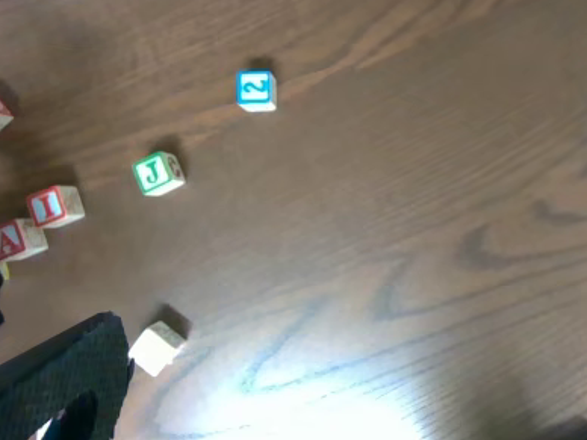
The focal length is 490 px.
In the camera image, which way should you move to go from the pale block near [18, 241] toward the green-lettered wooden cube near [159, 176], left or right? right
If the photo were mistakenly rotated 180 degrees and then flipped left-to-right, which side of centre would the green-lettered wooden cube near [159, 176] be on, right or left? left
